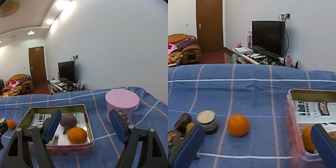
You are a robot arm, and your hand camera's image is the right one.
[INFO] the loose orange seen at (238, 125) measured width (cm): 4
